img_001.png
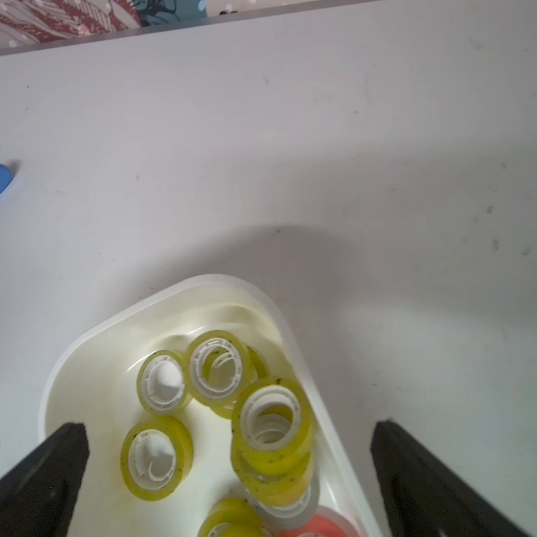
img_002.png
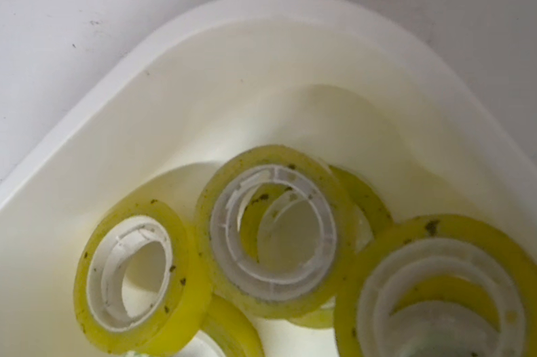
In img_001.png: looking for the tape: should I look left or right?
left
